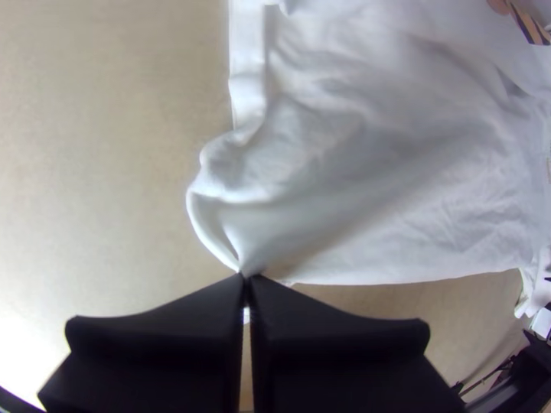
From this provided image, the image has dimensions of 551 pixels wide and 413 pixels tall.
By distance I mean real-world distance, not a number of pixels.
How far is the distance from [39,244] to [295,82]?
0.182 meters

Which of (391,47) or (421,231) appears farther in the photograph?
(421,231)

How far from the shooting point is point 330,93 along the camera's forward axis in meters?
0.130

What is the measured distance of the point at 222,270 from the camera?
143mm

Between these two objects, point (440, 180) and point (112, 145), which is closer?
point (112, 145)

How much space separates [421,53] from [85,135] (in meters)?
0.211

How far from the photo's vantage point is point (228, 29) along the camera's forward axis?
120 mm

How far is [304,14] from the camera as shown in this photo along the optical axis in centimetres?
11.7

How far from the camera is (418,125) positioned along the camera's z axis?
0.144m

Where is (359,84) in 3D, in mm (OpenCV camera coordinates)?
(48, -68, 132)

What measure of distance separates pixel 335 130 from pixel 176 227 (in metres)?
0.099

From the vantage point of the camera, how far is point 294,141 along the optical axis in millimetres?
130

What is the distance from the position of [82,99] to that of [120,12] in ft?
0.190

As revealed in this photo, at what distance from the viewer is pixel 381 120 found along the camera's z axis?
13.8 cm

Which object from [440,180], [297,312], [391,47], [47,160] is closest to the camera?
[297,312]

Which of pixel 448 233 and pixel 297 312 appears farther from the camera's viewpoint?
pixel 448 233

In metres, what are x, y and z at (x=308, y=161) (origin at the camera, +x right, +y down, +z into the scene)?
(0.017, -0.023, 0.133)

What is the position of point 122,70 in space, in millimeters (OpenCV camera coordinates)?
(-81, -75, 112)

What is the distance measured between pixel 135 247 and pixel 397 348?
0.135 m

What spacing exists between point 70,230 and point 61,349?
0.105m

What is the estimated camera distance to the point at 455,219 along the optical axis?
0.528 feet

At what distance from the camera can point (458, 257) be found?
0.173 meters

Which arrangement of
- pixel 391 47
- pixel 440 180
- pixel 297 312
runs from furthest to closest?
pixel 440 180 > pixel 391 47 > pixel 297 312
